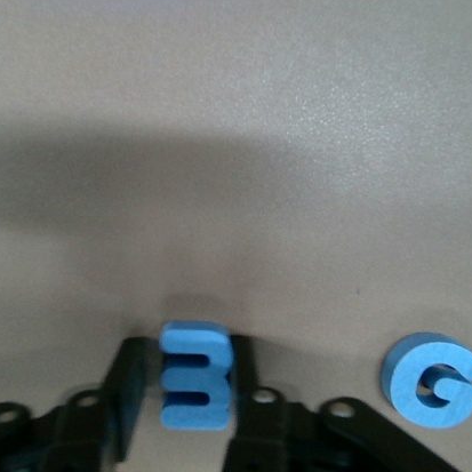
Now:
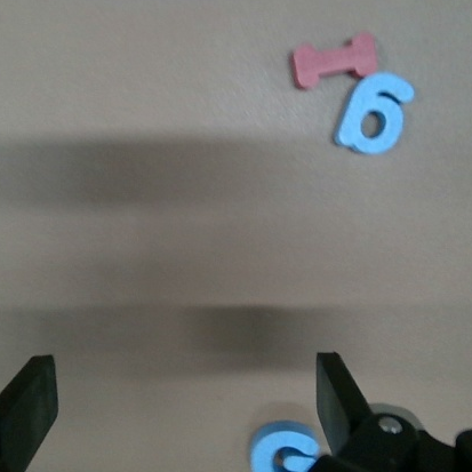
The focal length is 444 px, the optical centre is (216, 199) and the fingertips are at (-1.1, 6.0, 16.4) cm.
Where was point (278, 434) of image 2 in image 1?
[430, 346]
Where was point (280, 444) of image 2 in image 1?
[435, 359]
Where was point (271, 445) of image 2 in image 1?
[421, 360]
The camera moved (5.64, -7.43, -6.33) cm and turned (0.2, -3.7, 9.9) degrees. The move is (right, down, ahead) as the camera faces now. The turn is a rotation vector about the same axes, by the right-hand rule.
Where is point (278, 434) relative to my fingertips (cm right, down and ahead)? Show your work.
Match in image 1: (430, 346)
Lens distortion: small
Without the rotation = (430, 346) rotated by (-0.2, 3.7, -9.9) degrees = (490, 310)
Shift in x = 490 - 278 = 212 px
Pixels from centre = 490 - 216 = 274 px
Depth = (focal length × move right - pixels from centre × move ahead) / shift = (444 × 5.64 - 274 × (-6.33)) / 212 = (2504.16 - (-1734.42)) / 212 = 4238.58 / 212 = 20.0 cm
Right of the camera = (x - centre x) × depth / focal length = (278 - 216) × 20.0 / 444 = 2.8 cm
Down from the camera = (y - centre y) × depth / focal length = (434 - 199) × 20.0 / 444 = 10.6 cm
From the fingertips = (right, down, depth) - fingertips = (2.8, 10.6, 20.0) - (-1.1, 6.0, 16.4) = (3.9, 4.6, 3.6) cm
Between the fingers? no
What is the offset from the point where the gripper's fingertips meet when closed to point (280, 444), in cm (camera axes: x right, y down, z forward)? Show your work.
Match in image 1: (435, 359)
Lens distortion: small
Without the rotation = (435, 359) rotated by (-0.2, 3.7, -9.9) degrees = (498, 323)
Shift in x = 498 - 280 = 218 px
Pixels from centre = 498 - 216 = 282 px
Depth = (focal length × move right - pixels from centre × move ahead) / shift = (444 × 5.64 - 282 × (-6.33)) / 218 = (2504.16 - (-1785.06)) / 218 = 4289.22 / 218 = 19.7 cm
Right of the camera = (x - centre x) × depth / focal length = (280 - 216) × 19.7 / 444 = 2.8 cm
Down from the camera = (y - centre y) × depth / focal length = (444 - 199) × 19.7 / 444 = 10.9 cm
From the fingertips = (right, down, depth) - fingertips = (2.8, 10.9, 19.7) - (-1.1, 6.0, 16.4) = (3.9, 4.9, 3.3) cm
Between the fingers? no
